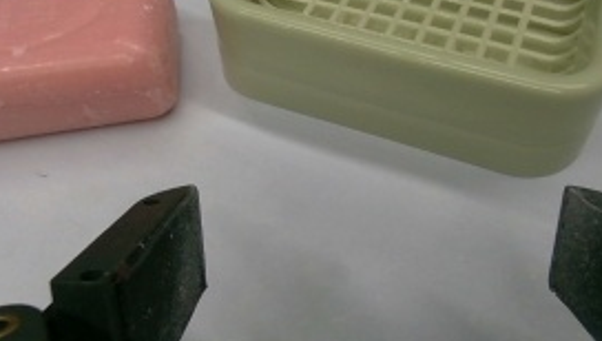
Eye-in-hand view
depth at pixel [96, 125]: 16.0 cm
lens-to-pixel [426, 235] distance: 13.2 cm
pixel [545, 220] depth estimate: 13.1 cm
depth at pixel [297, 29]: 13.6 cm
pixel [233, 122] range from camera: 16.2 cm
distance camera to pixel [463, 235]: 13.1 cm
